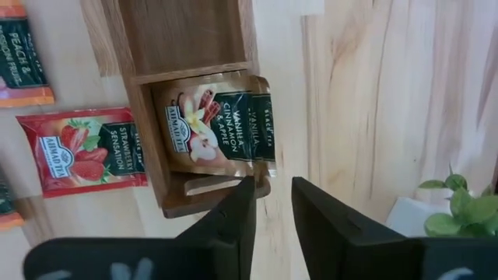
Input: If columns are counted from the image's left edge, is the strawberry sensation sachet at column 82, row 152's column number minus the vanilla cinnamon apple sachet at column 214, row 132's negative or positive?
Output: Negative.
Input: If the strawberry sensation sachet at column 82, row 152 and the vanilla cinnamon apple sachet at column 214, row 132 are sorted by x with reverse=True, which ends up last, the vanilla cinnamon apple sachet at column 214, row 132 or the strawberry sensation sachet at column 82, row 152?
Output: The strawberry sensation sachet.
